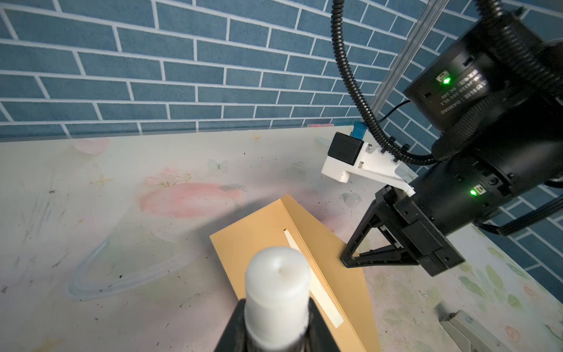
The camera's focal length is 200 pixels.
Q: Out of the white cylinder at pixel column 276, row 289 and the surface at column 271, row 106, which is closer in?
A: The white cylinder at pixel column 276, row 289.
Q: I need to know which is nearer the camera, the surface at column 466, row 204 or the surface at column 114, row 65.
A: The surface at column 466, row 204.
Q: distance camera the surface at column 476, row 220
In centimeters, please.
A: Approx. 17.2 cm.
